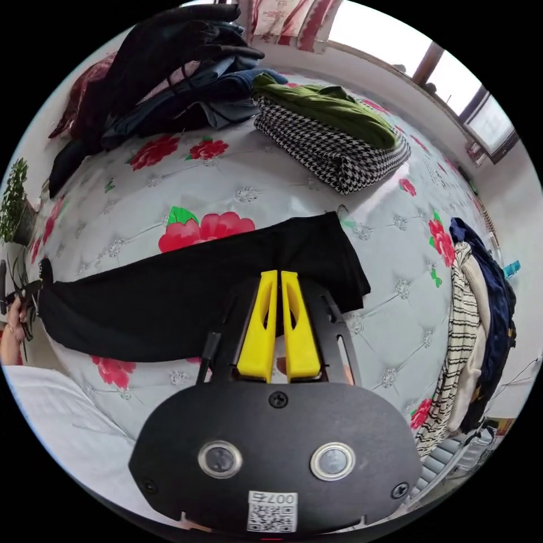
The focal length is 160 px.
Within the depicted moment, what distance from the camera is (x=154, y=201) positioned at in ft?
0.897

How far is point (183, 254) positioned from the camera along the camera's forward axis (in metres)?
0.237

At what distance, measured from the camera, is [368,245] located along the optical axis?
0.285 metres

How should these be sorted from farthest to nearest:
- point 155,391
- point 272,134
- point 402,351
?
point 272,134, point 402,351, point 155,391

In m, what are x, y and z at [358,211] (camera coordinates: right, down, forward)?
(0.192, -0.143, 0.305)

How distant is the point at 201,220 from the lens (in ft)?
0.878

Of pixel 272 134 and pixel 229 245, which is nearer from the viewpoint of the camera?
pixel 229 245

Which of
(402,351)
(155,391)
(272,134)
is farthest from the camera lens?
(272,134)

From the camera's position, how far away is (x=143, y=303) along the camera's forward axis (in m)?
0.213

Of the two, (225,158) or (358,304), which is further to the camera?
(225,158)

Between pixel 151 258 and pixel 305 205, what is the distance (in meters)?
0.304

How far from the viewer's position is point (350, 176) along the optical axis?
0.241 meters

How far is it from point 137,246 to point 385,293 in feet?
1.633

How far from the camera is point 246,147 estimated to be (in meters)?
0.328

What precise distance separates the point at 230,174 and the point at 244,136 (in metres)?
0.173

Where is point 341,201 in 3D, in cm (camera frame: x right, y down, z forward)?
(15.2, -16.4, 30.6)

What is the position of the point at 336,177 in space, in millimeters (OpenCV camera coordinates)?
(136, -208, 281)

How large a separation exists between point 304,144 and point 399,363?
51.9 cm

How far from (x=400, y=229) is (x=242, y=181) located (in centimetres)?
39.4

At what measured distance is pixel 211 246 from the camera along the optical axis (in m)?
0.245

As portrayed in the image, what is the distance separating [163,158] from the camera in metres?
0.307

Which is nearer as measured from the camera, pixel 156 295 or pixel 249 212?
pixel 156 295

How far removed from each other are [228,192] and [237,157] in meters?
0.121
